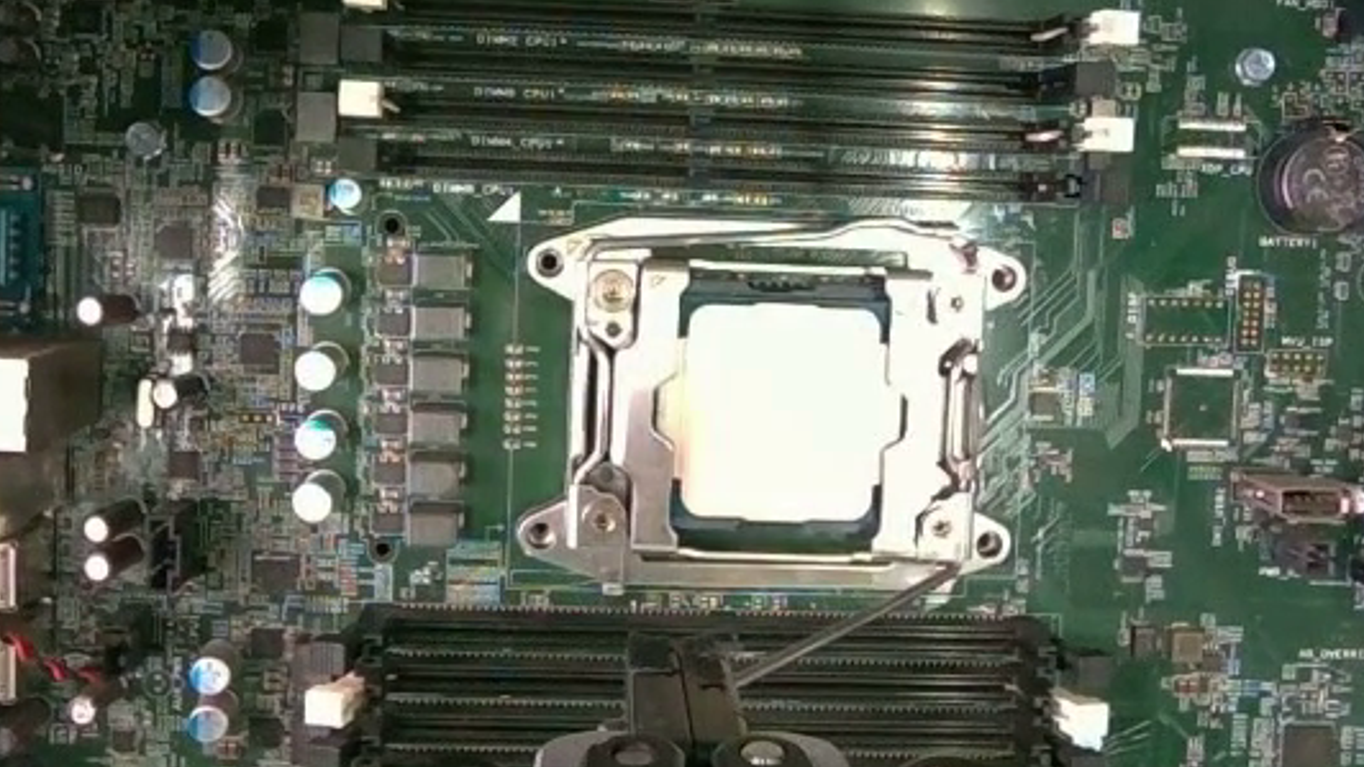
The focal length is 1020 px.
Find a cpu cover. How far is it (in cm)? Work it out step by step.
Location: (621, 404)
Edges: (566, 403), (979, 399)
Apparent span = sqrt((979 - 566)^2 + (403 - 399)^2) = 413 px
True span: about 8.3 cm
Distance = focal length * true span / apparent span = 1020 * 8.3 / 413 = 20.5 cm
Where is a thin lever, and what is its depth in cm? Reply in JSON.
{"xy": [844, 629], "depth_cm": 20.2}
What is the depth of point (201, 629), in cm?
20.6
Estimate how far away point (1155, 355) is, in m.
0.213
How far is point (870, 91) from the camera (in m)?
0.206
